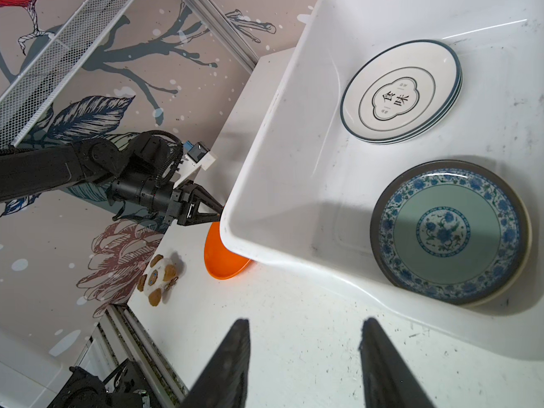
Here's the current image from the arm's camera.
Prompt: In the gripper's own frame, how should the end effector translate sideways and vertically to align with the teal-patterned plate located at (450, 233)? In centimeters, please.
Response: Right 15.9 cm and down 10.3 cm.

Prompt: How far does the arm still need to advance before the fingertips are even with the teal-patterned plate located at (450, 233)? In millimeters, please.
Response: About 177 mm.

